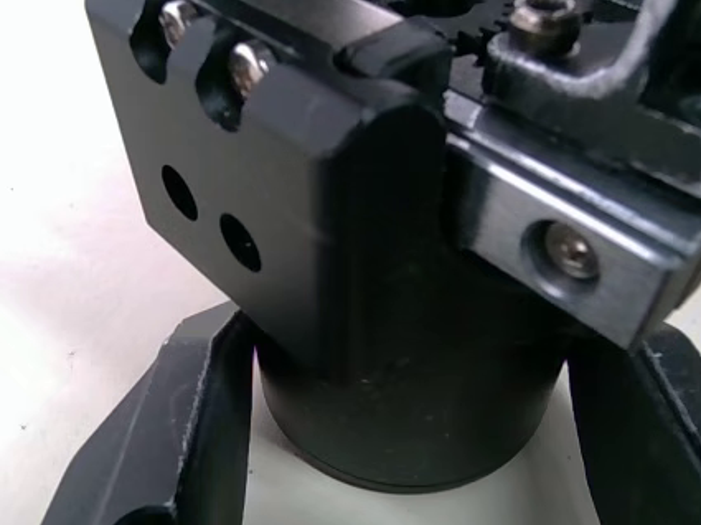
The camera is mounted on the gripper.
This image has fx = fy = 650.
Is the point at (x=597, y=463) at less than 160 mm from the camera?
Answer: Yes
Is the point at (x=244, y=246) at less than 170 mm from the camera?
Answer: Yes
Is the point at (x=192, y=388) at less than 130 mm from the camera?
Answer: Yes
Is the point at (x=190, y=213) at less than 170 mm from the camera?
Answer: Yes
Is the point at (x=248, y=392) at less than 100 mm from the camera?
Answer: Yes
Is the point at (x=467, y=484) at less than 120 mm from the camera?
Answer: Yes
